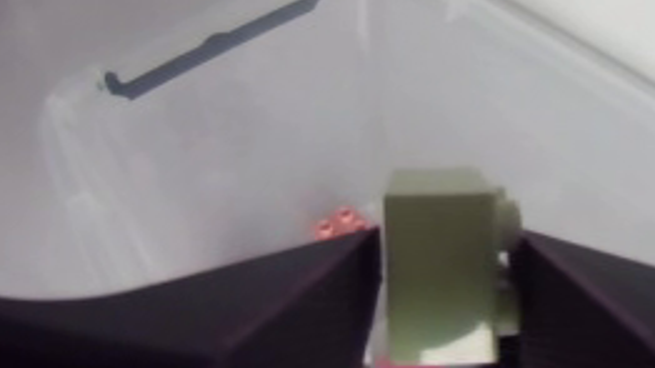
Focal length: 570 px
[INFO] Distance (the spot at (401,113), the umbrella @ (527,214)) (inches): Can't see any umbrella.
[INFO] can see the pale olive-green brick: Yep.
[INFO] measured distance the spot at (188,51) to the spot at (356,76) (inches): 4
